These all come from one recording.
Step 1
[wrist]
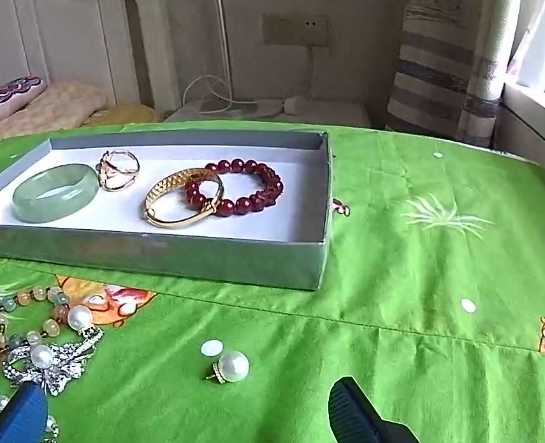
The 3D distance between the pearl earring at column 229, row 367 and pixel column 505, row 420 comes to 13 cm.
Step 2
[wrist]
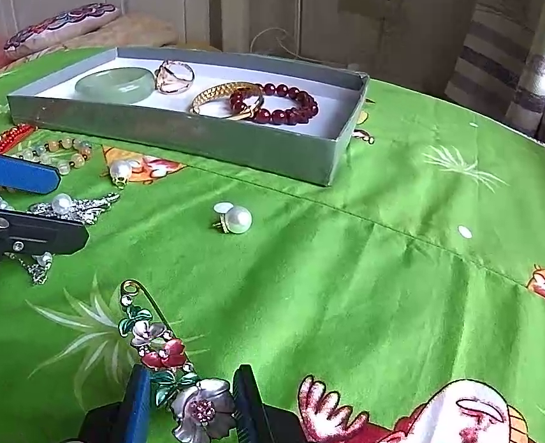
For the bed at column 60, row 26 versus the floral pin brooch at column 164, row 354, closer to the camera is the floral pin brooch.
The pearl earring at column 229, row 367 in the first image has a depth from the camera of 16 cm.
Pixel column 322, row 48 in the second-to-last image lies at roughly 101 cm from the camera.
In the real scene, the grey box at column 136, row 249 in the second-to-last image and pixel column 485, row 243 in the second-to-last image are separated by 24 cm, point to point.
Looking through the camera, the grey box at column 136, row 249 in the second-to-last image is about 21 cm away.
